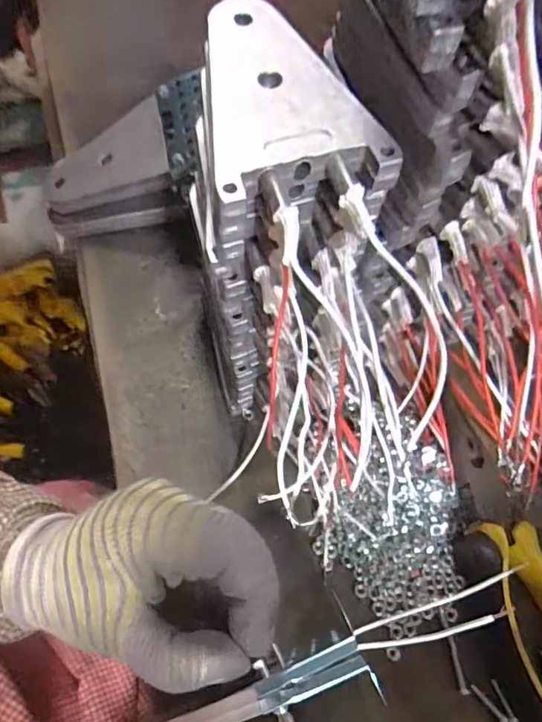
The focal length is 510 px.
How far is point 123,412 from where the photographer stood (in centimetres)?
30.7

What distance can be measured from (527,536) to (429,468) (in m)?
0.060

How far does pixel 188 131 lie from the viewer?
367 millimetres

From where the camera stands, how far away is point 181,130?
375 mm

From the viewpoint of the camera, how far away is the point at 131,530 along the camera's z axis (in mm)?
178

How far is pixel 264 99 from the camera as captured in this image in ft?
0.749

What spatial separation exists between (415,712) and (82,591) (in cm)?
17.6

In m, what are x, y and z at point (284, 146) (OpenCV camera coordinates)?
(0.002, -0.067, 0.215)

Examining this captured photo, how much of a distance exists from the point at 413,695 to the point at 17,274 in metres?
1.229

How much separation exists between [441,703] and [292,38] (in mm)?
297

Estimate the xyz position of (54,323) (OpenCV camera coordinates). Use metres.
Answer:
(-0.513, -0.057, 1.236)

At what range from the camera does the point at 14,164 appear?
1616mm

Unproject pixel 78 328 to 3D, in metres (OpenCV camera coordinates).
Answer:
(-0.432, -0.044, 1.170)

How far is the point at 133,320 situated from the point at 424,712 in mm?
288

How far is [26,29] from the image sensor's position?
54.04 inches

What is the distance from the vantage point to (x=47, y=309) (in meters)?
1.156

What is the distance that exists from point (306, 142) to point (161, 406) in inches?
6.31

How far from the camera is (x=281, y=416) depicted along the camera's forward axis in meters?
0.289
